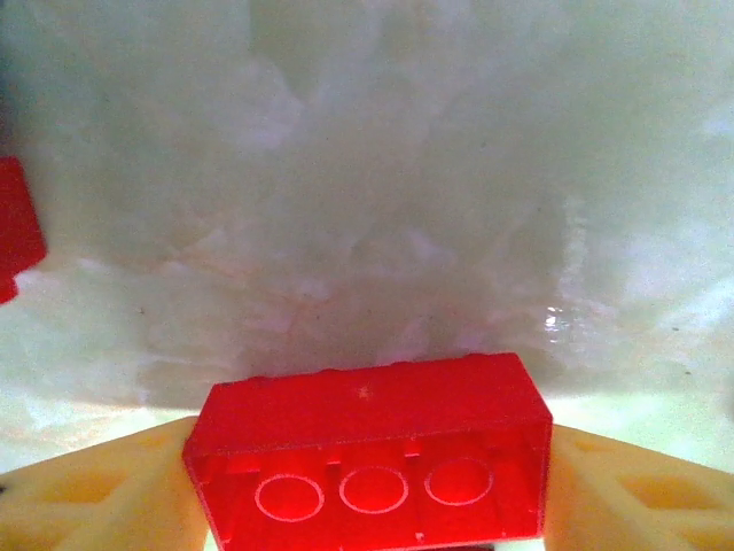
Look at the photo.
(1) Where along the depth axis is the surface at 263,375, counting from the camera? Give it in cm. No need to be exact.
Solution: 10 cm
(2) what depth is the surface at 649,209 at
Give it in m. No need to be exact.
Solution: 0.09 m
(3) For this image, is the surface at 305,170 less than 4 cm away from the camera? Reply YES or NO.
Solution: NO
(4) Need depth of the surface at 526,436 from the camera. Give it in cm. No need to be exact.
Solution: 8 cm
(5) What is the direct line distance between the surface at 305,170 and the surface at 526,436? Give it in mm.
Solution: 63 mm
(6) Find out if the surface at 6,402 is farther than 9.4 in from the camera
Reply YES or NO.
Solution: NO
